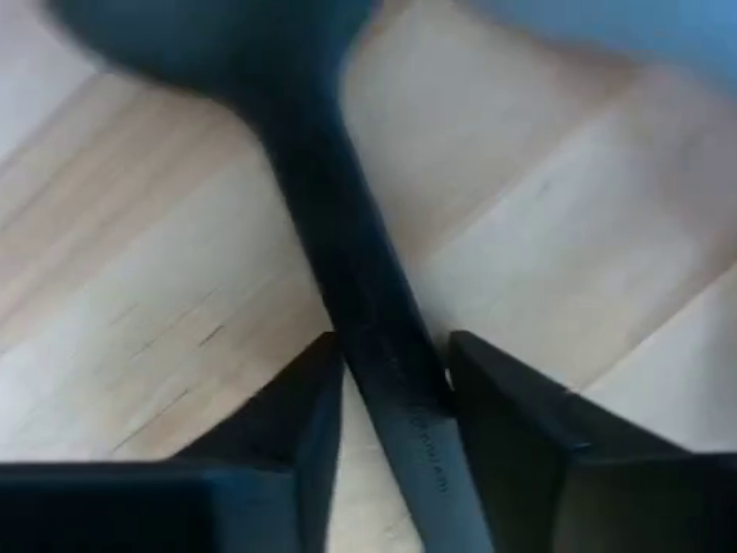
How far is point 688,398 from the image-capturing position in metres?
0.10

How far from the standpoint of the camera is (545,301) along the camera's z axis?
9.8 cm

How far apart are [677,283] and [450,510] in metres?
0.06

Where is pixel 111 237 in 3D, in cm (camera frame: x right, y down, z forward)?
(-4.8, -0.7, 9.2)

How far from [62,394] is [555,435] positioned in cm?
8.8

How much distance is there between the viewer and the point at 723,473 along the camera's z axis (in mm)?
40

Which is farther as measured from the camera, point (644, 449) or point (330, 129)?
point (330, 129)

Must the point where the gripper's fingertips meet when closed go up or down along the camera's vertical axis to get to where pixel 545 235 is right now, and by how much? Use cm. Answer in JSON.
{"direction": "up", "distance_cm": 2.6}

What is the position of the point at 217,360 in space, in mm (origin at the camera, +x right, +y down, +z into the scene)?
(-29, 16, 95)

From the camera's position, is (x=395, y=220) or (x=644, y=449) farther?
(x=395, y=220)

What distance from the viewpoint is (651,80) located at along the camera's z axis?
3.66 inches

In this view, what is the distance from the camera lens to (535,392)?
77mm

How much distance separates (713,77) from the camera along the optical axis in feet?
0.30

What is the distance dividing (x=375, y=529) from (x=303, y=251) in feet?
0.19

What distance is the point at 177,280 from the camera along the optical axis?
0.306 feet

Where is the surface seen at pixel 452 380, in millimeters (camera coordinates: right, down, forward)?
(17, 21, 100)

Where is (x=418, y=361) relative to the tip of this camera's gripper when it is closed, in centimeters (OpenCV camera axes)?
(0.1, -0.2, -1.6)

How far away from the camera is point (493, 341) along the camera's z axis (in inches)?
3.87

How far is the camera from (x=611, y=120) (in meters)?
0.10

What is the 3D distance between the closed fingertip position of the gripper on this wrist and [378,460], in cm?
2.2

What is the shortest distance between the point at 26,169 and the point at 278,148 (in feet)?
0.15

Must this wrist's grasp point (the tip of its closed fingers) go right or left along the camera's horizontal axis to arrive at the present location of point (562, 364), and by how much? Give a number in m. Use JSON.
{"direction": "right", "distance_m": 0.031}

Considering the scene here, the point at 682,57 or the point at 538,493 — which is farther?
the point at 682,57

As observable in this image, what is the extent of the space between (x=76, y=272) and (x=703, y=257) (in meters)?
0.12

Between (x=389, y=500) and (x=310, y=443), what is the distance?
0.04 meters
